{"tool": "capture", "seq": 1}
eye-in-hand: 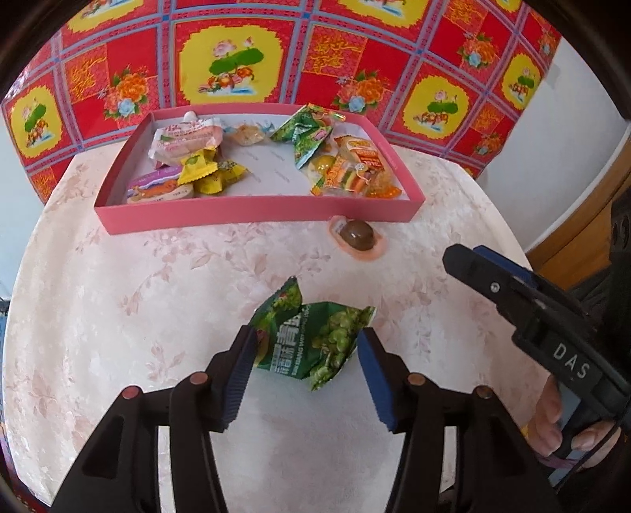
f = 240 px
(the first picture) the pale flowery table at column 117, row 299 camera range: 0.126 m.
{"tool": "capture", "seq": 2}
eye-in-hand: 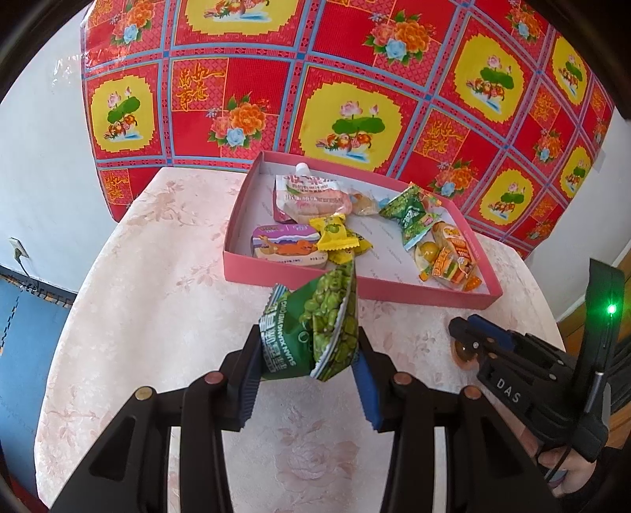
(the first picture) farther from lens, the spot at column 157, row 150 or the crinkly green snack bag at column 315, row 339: The spot at column 157, row 150.
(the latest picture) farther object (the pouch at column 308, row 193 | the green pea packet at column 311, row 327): The pouch.
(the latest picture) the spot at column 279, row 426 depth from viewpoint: 0.120 m.
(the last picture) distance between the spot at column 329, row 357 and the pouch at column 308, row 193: 0.163 m.
